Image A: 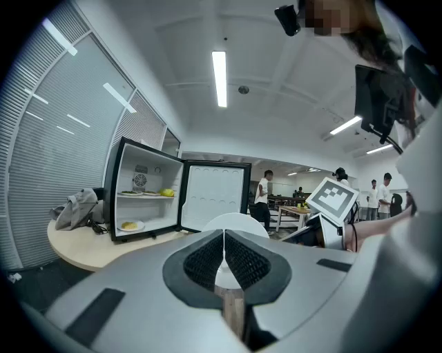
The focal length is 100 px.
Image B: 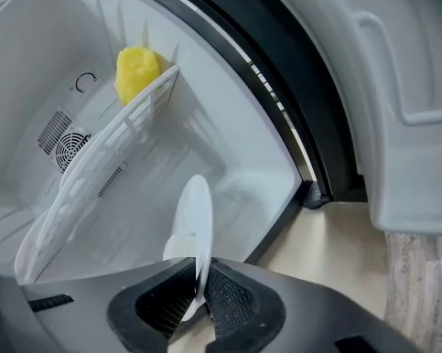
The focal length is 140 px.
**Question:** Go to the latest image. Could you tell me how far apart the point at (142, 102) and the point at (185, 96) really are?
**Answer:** 0.06 metres

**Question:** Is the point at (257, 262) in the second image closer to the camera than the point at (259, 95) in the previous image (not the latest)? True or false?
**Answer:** True

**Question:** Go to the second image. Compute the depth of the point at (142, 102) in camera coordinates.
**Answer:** 0.11 metres

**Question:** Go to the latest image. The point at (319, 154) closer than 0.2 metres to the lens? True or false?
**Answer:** True

